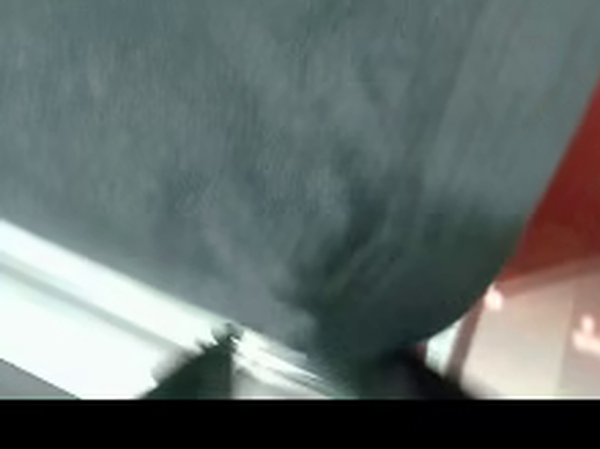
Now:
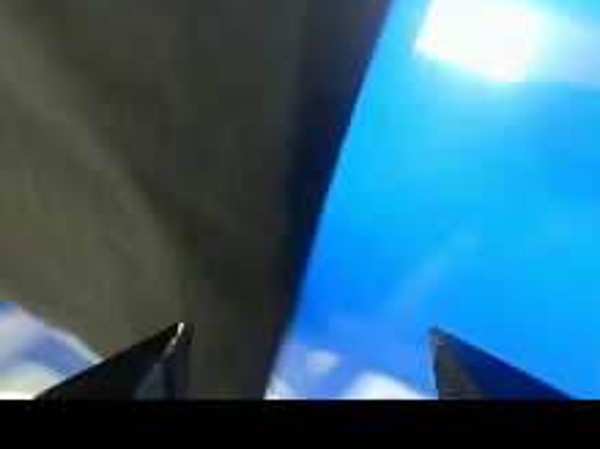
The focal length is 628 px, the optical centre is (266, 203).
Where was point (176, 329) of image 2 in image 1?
on the gripper
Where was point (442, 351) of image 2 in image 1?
on the gripper
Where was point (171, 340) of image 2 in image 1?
on the gripper
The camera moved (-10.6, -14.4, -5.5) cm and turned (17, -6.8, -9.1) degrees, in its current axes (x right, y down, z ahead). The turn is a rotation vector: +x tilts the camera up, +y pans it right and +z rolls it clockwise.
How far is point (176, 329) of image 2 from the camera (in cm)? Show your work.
Match in image 1: it moves with the camera, so can't triangulate
Depth by eye ≈ 18.4 cm
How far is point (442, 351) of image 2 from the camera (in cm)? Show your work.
Match in image 1: it moves with the camera, so can't triangulate
Depth by eye ≈ 17.7 cm
